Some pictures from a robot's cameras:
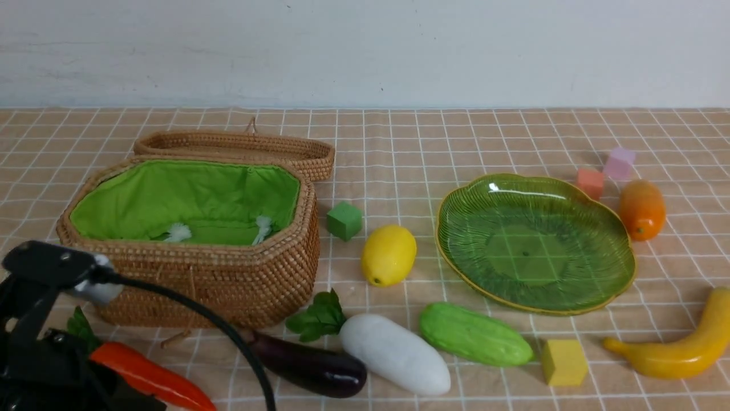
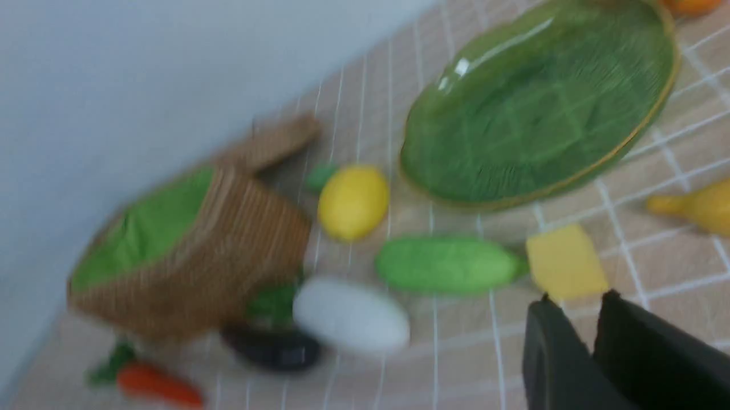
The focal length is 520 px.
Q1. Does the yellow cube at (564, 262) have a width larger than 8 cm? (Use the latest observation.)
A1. No.

